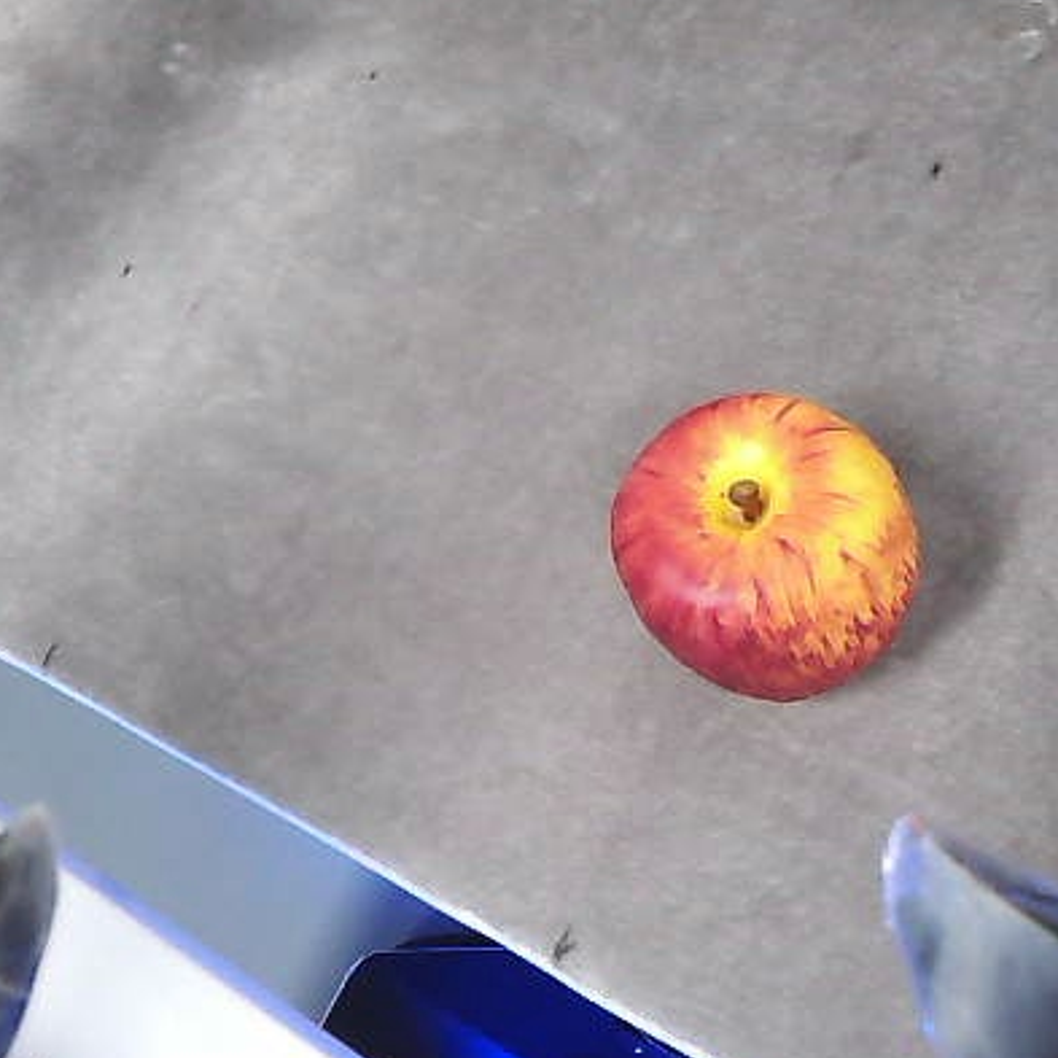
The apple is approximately 2.9in in width.
